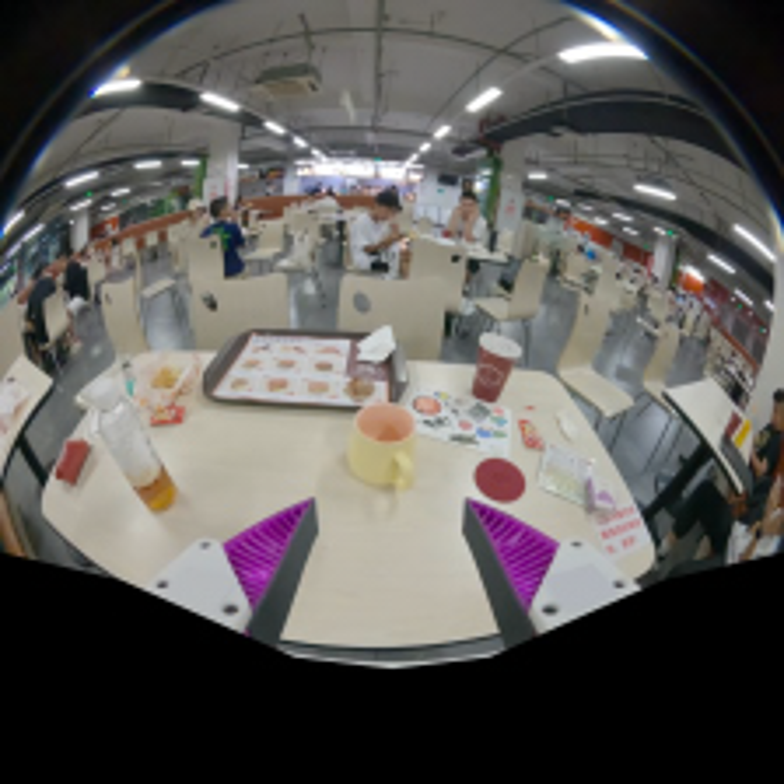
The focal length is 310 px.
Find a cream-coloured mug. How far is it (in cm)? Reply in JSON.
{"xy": [383, 446], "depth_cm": 38.4}
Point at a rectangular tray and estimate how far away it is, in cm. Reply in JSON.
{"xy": [295, 369], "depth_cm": 64.3}
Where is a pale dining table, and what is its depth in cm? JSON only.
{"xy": [334, 526], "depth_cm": 36.9}
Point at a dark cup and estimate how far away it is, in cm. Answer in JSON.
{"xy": [495, 369], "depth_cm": 57.4}
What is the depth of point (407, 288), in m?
0.919
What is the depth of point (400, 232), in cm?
230.3
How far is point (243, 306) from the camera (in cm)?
86.6
